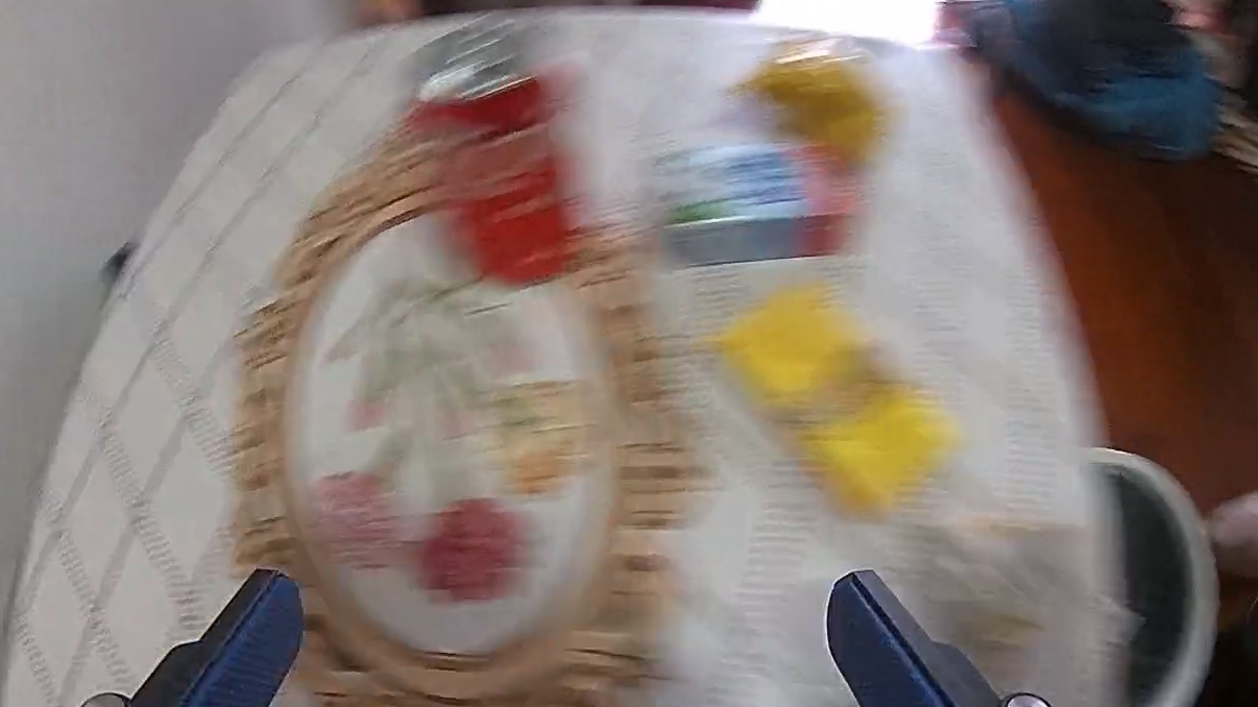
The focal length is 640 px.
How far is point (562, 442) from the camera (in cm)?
25.8
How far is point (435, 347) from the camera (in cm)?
28.6
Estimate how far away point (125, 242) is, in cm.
54.6
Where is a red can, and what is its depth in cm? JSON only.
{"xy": [489, 115], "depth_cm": 20.3}
